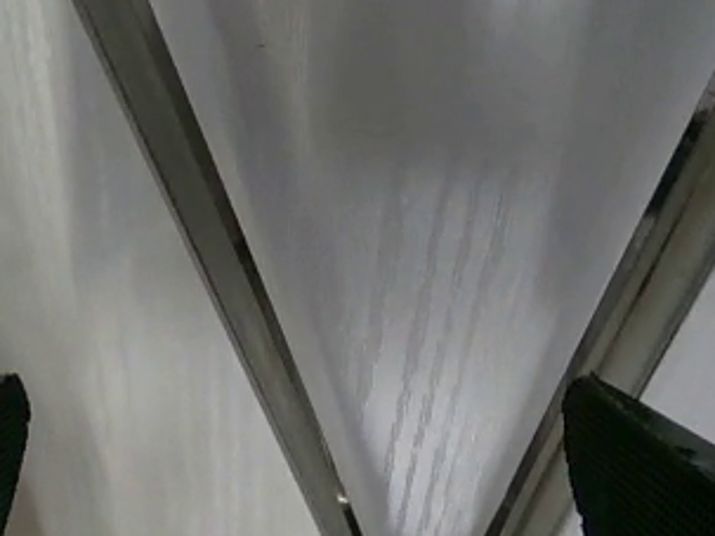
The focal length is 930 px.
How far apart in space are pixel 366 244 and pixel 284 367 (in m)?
0.03

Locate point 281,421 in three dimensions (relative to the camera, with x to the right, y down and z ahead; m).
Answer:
(-0.015, 0.029, 0.178)

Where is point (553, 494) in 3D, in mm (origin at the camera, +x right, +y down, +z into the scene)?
(40, 46, 190)

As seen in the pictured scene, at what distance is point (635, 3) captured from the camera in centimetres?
12.8

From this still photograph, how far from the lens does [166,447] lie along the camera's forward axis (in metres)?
0.18

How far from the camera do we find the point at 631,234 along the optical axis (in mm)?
151

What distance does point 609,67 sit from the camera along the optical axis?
134 mm

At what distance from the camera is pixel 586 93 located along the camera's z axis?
136mm

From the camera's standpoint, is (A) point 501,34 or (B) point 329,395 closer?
(A) point 501,34

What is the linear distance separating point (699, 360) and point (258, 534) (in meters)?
0.10

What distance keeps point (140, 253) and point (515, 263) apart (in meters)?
0.06

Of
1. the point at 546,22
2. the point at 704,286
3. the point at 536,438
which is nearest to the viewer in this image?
the point at 546,22

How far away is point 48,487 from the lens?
0.628ft

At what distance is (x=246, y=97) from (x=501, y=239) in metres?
0.05

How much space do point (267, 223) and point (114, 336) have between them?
3.8cm

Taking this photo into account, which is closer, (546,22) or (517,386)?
(546,22)

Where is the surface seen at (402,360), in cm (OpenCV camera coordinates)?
(0.8, 1.7, 16.8)

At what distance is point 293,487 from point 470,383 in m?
0.04

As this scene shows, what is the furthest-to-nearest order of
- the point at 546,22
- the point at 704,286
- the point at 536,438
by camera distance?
the point at 536,438, the point at 704,286, the point at 546,22

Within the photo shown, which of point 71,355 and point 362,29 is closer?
point 362,29

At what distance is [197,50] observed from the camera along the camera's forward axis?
0.13m

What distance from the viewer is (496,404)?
17.4cm

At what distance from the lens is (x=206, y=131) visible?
5.51 inches
